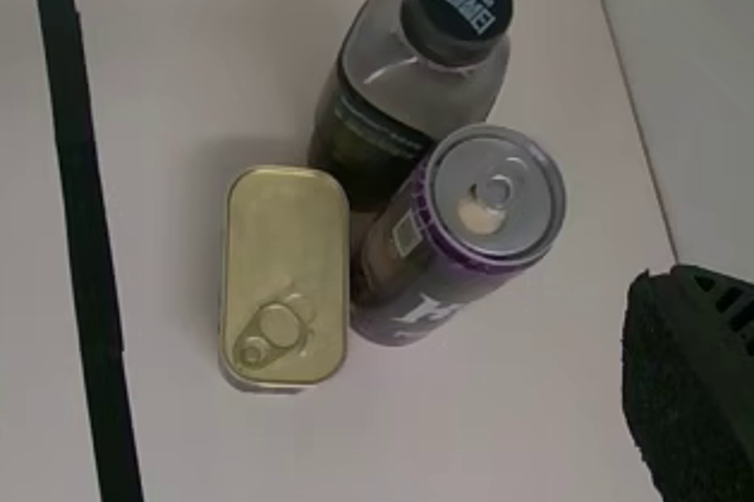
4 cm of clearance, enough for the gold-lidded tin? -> Nope
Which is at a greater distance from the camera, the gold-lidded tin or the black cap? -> The gold-lidded tin
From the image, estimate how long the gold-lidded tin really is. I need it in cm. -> 10.1 cm
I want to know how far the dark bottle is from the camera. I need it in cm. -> 36.3 cm
